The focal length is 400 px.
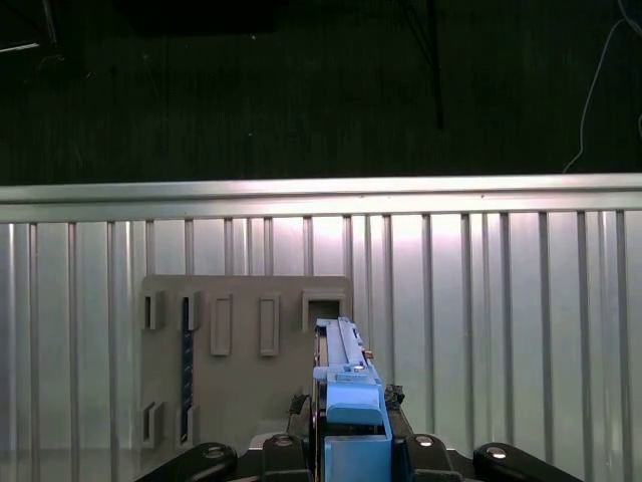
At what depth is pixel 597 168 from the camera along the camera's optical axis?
4.030ft

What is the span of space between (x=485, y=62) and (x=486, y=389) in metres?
1.150

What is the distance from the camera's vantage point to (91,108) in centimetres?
121.9

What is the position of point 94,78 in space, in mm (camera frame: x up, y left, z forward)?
(517, 703, 1219)

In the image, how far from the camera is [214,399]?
1.260 feet

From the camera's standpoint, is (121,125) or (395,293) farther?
(121,125)

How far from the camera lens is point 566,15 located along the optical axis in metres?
1.238

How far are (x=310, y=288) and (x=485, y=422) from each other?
8.73 inches

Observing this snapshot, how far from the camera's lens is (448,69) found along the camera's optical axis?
4.020ft

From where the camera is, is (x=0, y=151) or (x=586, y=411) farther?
(x=0, y=151)

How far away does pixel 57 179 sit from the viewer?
1220 millimetres

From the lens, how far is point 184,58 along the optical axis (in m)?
1.219

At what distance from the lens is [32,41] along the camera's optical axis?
1114 mm

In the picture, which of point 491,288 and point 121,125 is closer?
point 491,288

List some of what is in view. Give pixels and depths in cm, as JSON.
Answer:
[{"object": "table", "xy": [502, 301], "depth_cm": 39.7}]

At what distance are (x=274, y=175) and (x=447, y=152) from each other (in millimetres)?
540

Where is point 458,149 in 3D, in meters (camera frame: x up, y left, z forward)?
(0.297, -0.425, 1.222)

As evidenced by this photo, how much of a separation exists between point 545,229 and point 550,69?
1106 mm
